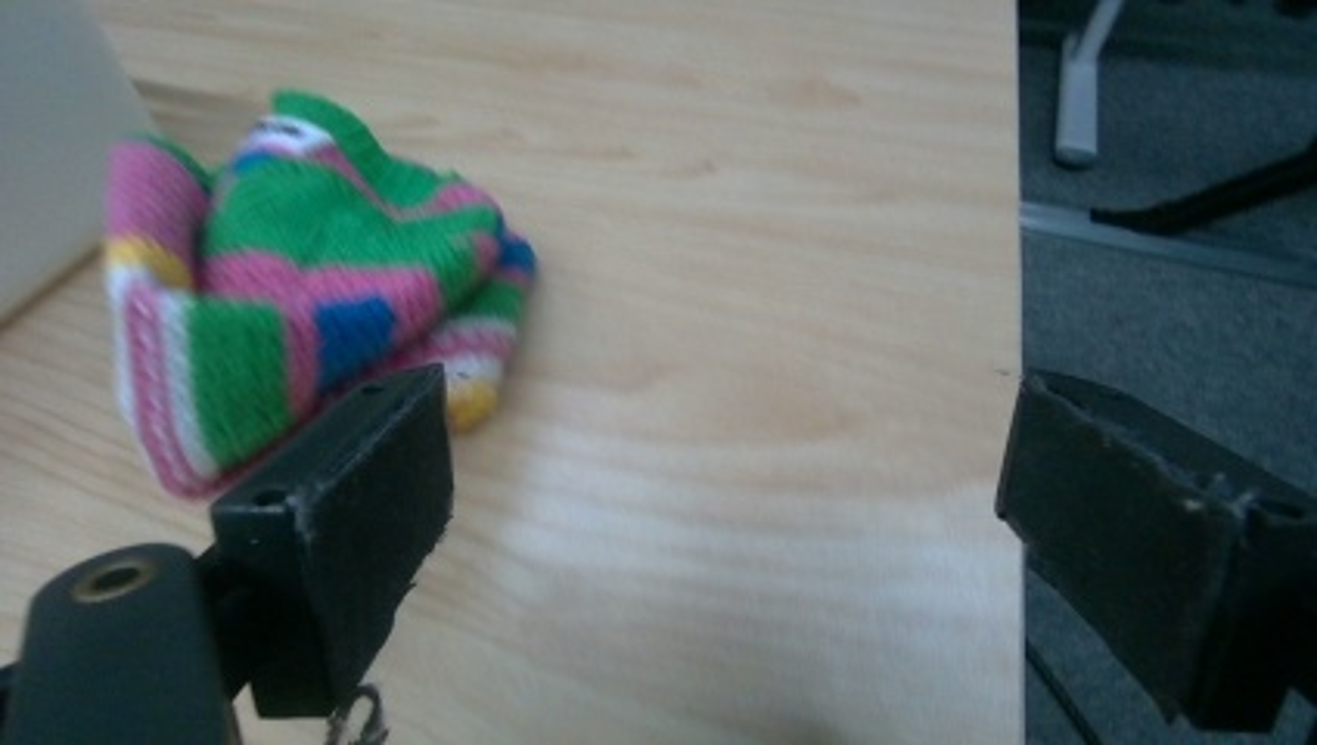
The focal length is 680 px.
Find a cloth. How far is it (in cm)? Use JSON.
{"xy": [293, 311], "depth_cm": 14.1}
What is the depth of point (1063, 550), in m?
0.08
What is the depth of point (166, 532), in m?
0.16
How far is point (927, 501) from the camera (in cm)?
16.3
